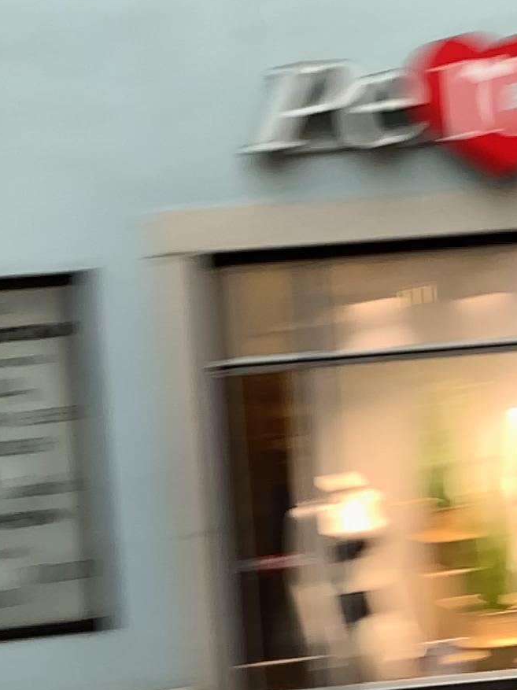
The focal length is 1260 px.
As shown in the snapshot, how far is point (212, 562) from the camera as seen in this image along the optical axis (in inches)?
185

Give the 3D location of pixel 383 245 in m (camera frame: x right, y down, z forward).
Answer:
(0.48, -0.38, 4.80)

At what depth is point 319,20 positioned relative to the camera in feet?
15.4

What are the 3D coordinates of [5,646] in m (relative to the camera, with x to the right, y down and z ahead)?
(-0.93, 1.11, 4.62)

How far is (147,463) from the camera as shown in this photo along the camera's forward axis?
468cm

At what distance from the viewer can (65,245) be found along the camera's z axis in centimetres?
465

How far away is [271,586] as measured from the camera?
4.73 m

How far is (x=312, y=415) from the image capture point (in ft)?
16.1

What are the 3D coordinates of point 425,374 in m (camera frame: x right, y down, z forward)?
(0.65, 0.12, 4.92)

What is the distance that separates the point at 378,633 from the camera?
488cm

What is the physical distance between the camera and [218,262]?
4723 mm

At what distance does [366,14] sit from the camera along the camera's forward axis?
470cm

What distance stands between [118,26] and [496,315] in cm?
179
